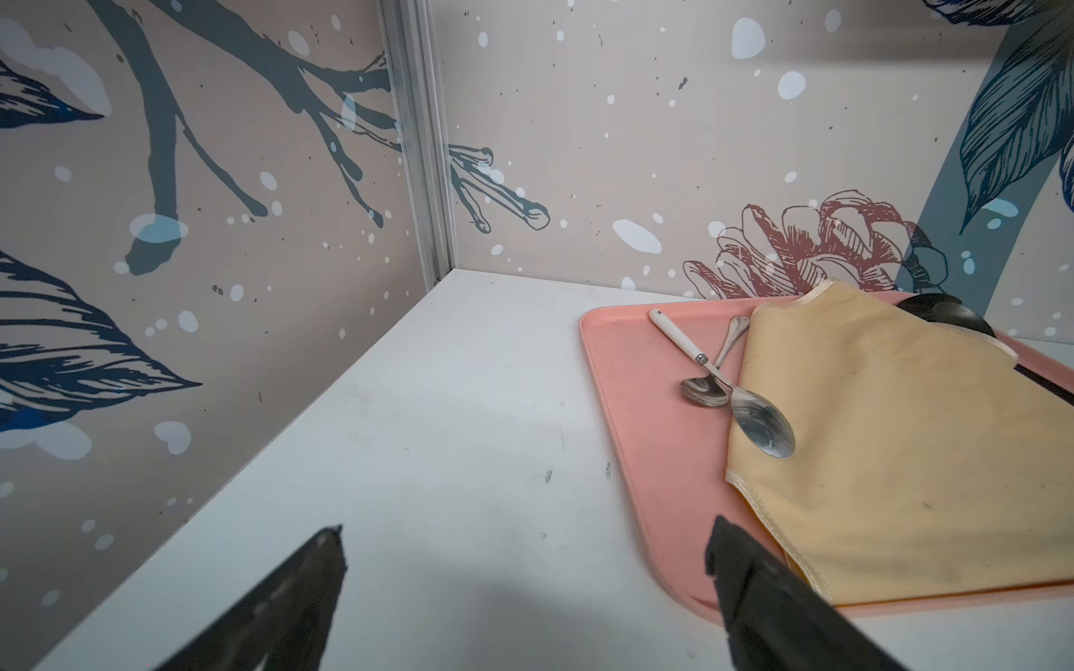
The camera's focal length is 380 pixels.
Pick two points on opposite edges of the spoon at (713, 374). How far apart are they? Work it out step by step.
Physical size ≈ 17.8 cm
Edges: (650, 310), (792, 453)
Size in pixels = sqrt((792 - 650)^2 + (453 - 310)^2) = 202 px
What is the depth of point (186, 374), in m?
0.269
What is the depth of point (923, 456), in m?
0.238
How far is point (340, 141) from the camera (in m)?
0.377
